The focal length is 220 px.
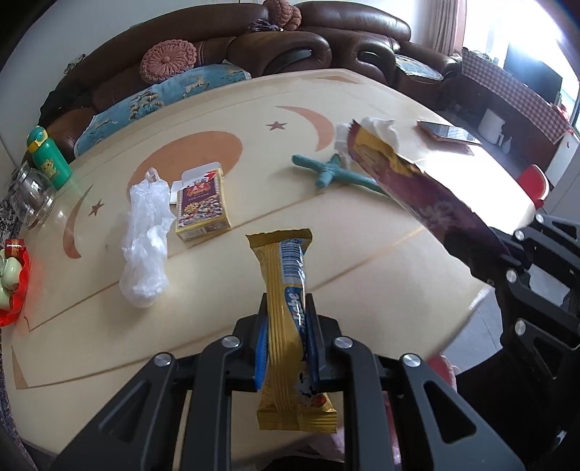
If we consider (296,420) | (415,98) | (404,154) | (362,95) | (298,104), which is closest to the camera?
(296,420)

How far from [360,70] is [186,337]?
1485 mm

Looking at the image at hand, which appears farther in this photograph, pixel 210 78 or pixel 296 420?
pixel 210 78

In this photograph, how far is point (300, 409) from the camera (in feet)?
0.26

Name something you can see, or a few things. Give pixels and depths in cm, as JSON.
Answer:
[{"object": "table", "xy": [225, 101], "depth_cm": 45.7}, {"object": "gold snack wrapper", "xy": [286, 290], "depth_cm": 10.6}]

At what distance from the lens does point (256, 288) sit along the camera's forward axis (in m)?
0.20

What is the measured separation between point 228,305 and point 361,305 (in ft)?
0.40

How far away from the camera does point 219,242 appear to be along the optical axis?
9.14 inches

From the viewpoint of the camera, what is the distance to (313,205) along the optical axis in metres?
0.26

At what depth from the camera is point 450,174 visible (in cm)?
28.9

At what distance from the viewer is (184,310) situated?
0.630 ft

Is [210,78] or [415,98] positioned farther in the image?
[415,98]

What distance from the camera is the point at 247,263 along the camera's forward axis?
21.8 cm

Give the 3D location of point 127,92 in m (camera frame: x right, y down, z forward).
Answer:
(-1.003, -0.954, 0.879)

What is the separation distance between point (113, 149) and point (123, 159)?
0.368ft

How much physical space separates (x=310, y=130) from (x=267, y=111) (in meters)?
0.12

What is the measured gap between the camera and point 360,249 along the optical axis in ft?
0.72

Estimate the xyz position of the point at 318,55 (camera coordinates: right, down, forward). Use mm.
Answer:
(162, -988, 845)
